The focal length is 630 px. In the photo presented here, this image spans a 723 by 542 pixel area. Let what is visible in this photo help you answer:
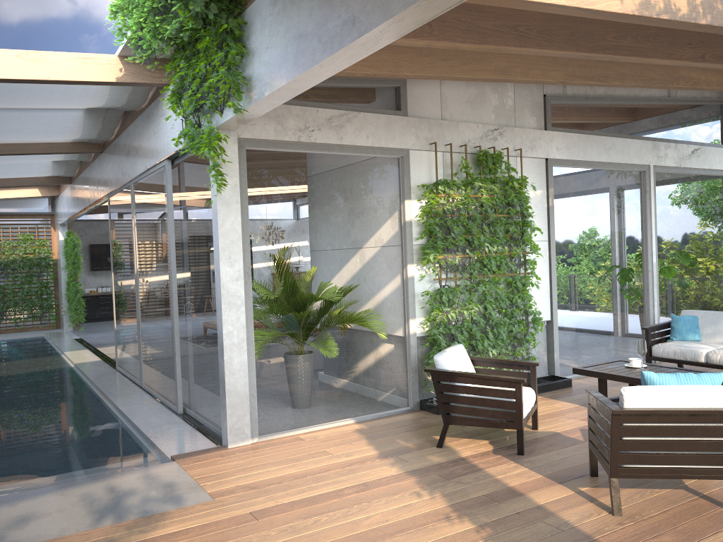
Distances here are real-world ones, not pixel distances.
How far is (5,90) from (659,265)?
8176mm

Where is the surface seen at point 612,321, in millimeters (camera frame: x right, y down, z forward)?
(3218, 647, 8027)

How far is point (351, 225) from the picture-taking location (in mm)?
6022

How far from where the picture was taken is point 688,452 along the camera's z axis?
3673 millimetres

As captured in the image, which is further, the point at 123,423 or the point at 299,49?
the point at 123,423

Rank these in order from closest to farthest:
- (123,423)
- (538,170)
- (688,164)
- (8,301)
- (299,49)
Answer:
(299,49)
(123,423)
(538,170)
(688,164)
(8,301)

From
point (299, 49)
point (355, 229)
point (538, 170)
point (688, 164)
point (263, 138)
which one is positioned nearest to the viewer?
point (299, 49)

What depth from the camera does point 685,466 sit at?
3.69m

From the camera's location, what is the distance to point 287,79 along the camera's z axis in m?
3.97

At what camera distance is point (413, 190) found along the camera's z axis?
6.38m

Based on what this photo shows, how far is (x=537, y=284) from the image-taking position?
6.96 m

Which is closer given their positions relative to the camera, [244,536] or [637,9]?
[244,536]

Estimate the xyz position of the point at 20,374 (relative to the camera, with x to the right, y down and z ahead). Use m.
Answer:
(-5.50, 1.67, 10.09)

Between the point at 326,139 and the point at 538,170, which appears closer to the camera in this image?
the point at 326,139

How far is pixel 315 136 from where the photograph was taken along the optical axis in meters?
5.76

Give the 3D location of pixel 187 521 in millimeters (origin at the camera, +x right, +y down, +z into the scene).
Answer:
(-1072, 1542, 3856)

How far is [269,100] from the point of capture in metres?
4.40

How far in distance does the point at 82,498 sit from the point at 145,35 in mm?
3618

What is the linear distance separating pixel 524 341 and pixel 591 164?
250 centimetres

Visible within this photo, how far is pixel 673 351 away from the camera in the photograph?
23.9ft

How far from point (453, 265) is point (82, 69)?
4075mm

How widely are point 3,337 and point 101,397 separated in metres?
9.14

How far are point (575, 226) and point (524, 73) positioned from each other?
215 cm
